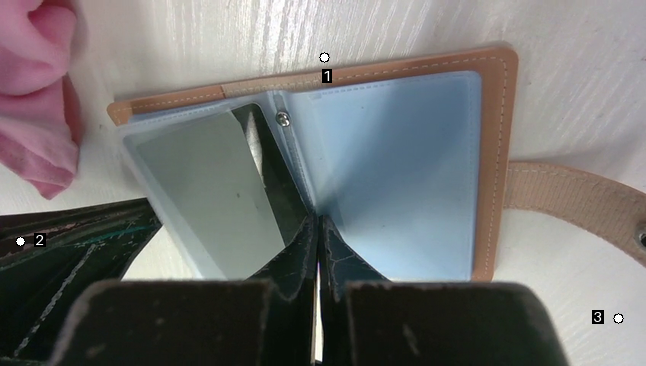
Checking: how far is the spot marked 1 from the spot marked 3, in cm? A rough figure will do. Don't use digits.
Seventeen centimetres
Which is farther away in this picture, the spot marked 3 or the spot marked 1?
The spot marked 3
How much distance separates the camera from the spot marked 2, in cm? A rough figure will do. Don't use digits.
Thirteen centimetres
